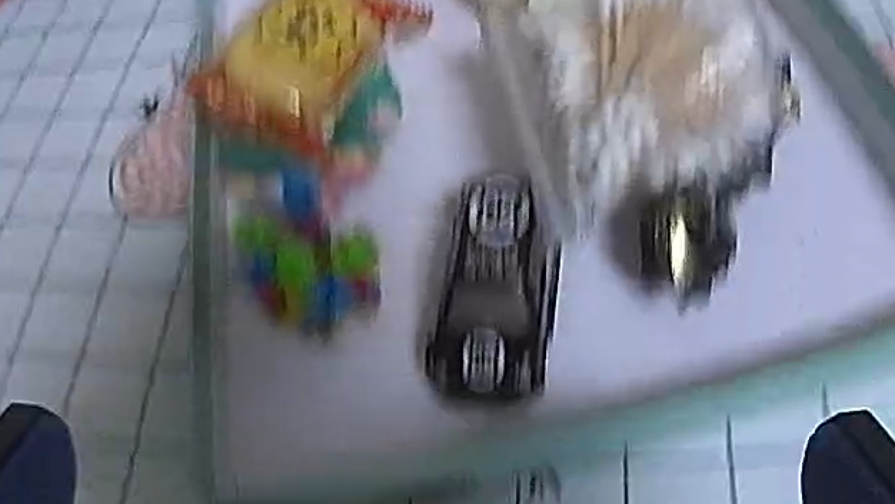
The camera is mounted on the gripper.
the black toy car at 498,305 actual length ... 6.6 centimetres.
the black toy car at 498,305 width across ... 3.1 centimetres.
